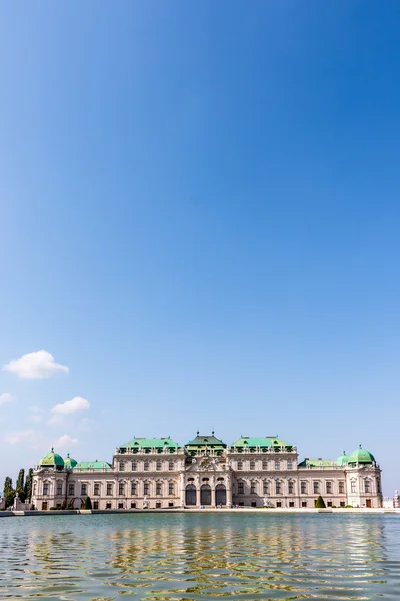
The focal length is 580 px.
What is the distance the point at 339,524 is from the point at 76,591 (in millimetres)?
46621

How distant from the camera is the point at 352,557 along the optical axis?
2492 cm

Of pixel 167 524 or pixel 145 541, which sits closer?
pixel 145 541

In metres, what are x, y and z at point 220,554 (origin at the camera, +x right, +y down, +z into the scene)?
(0.92, 11.36, 26.05)

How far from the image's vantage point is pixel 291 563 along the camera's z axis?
73.4ft

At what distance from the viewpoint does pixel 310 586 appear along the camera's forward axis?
1702 centimetres

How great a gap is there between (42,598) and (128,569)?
598 centimetres

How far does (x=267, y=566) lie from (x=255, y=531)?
2436cm

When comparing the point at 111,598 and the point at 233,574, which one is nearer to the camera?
the point at 111,598

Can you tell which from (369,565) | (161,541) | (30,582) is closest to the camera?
(30,582)

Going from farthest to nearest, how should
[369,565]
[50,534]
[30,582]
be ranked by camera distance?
[50,534] → [369,565] → [30,582]

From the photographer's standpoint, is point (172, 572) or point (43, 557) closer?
point (172, 572)

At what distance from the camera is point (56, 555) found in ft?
88.8

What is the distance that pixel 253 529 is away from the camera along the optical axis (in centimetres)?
4753

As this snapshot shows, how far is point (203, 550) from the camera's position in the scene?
92.2 feet

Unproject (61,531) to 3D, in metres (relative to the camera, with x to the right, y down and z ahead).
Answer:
(-11.72, 19.51, 49.19)

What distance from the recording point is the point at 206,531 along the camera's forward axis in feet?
148

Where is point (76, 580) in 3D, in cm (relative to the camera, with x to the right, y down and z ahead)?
(-398, 900, 1870)

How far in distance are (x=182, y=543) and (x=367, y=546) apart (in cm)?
1009

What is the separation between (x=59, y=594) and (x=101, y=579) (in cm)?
285

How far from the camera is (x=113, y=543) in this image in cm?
3406

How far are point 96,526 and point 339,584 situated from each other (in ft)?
150

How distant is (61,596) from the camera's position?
16.0 m
